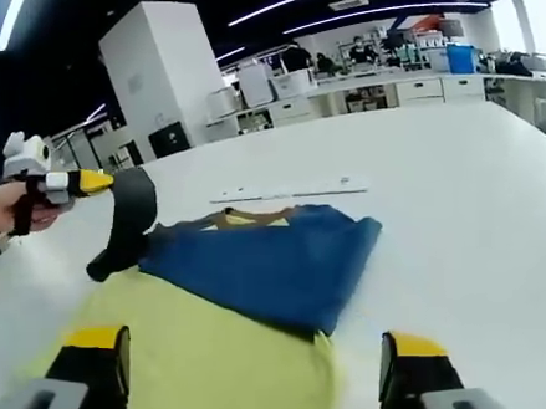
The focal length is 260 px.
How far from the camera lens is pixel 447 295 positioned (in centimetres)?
16.9

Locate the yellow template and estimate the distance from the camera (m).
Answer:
[213, 388], 0.153 m

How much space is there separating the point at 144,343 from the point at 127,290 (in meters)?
0.11

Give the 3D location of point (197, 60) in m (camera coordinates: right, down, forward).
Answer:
(-0.862, -1.715, 2.669)

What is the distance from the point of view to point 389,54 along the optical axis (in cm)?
432.9

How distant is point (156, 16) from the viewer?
2.17 meters

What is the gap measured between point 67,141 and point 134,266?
561.6cm

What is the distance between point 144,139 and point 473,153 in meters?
3.26

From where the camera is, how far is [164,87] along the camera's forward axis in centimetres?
243.6

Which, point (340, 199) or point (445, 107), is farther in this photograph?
point (445, 107)

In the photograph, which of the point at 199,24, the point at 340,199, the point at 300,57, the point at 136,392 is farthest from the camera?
the point at 300,57

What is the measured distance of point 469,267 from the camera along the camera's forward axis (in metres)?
0.18

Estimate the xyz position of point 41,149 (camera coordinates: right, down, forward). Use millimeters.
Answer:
(-319, -79, 254)

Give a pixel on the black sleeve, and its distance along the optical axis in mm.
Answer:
[129, 220], 307 mm

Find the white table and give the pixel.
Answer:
(485, 214)

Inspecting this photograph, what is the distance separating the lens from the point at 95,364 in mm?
61

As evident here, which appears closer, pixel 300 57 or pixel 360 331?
pixel 360 331

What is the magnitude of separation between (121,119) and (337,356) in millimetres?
3840

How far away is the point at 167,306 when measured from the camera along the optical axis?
9.77 inches

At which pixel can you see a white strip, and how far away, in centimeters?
(294,190), 42.4 centimeters

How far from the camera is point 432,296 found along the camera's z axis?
0.573ft
